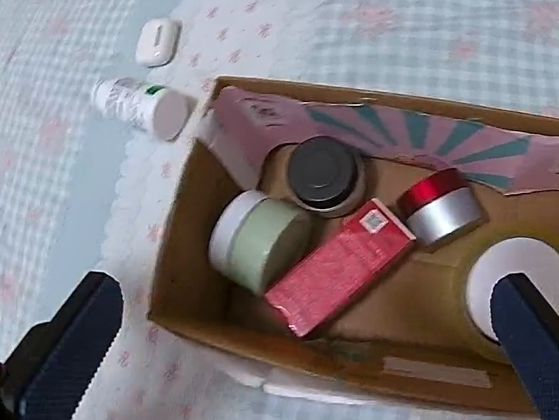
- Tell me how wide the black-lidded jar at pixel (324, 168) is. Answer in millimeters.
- roughly 60 millimeters
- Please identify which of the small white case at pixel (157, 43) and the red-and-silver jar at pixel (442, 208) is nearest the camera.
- The red-and-silver jar is closer to the camera.
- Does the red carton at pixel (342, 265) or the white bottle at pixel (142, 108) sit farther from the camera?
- The white bottle is further away.
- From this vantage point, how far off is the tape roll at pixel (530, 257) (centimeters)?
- Looks like 23.8 centimeters.
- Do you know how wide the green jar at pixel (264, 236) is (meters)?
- That'd be about 0.059 meters.
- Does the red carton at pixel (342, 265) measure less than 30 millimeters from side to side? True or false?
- false
